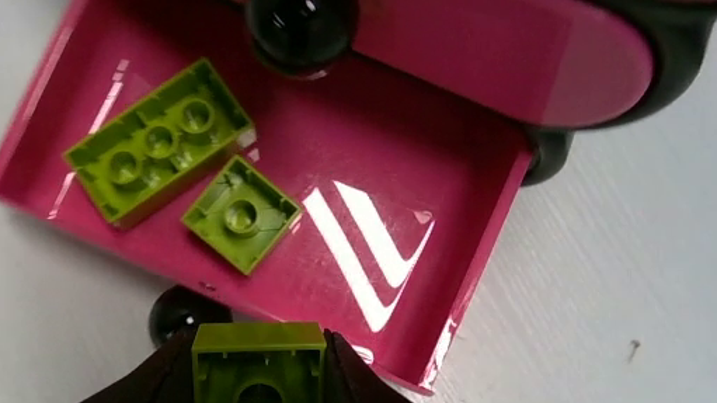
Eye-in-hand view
Which way would a fan aimed from the lime yellow-green lego seen at x=142, y=159 at the black knob seen at x=302, y=9 push the air, left or right as seen by the camera? right
If the items were listed from top to bottom as they appear in the image, would the lime yellow-green lego seen at x=142, y=159 come before the black knob seen at x=302, y=9? no
If the black knob seen at x=302, y=9 were pushed straight toward the lime yellow-green lego seen at x=142, y=159, which way would it move from the camera's view, right or left? left
Someone ordered these by distance from the lens, farthest first: the black knob seen at x=302, y=9, then the lime yellow-green lego seen at x=142, y=159. Is that wrong or correct? wrong
